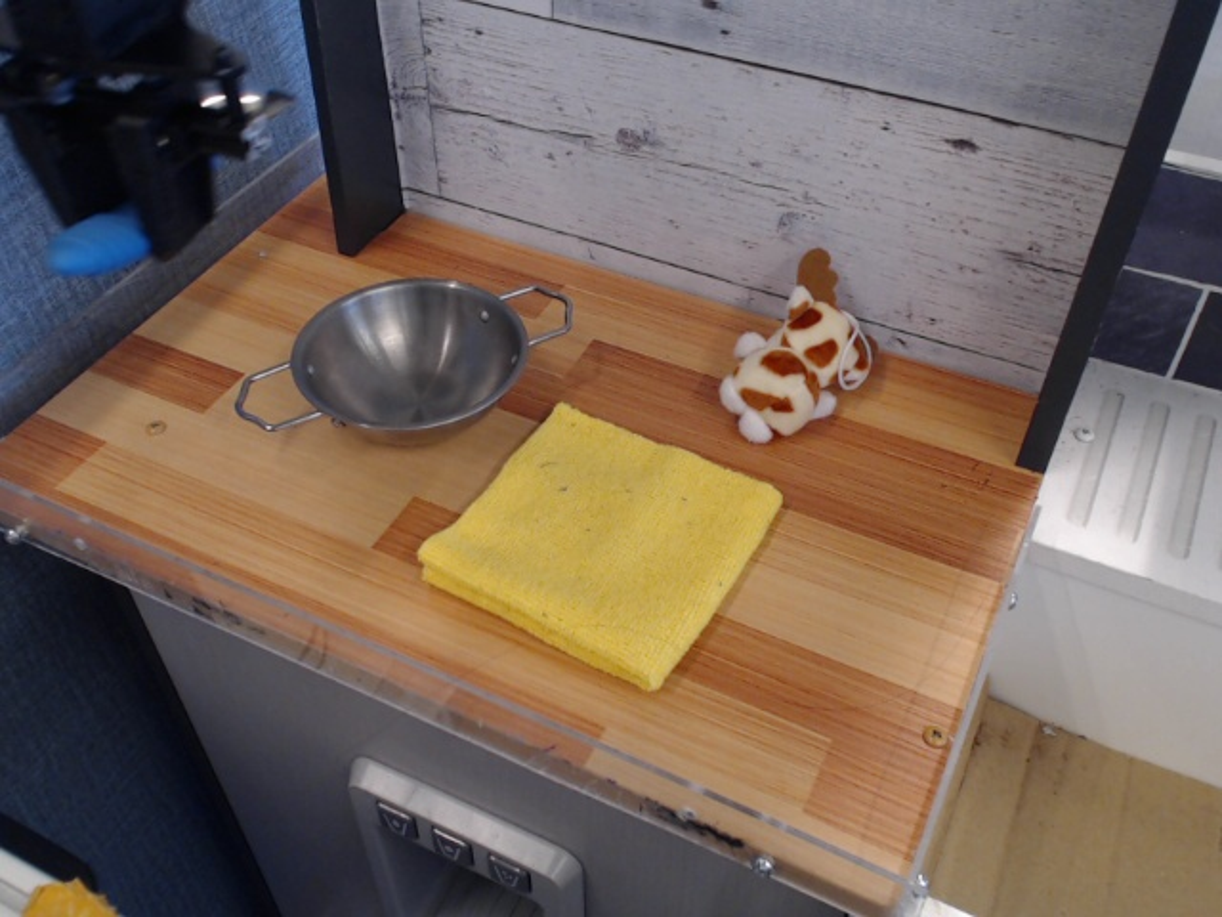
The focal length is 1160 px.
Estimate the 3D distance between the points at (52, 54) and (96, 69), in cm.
1.3
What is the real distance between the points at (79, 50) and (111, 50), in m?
0.008
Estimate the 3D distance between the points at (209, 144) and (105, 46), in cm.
3.6
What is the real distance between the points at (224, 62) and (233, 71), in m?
0.005
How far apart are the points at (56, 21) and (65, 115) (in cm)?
3.8
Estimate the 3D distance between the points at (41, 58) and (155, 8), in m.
0.035
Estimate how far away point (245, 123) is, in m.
0.332
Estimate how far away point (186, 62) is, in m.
0.320
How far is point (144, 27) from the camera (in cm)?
33.3
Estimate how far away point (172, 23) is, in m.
0.335
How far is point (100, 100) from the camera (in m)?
0.341
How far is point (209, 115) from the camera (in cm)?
33.5
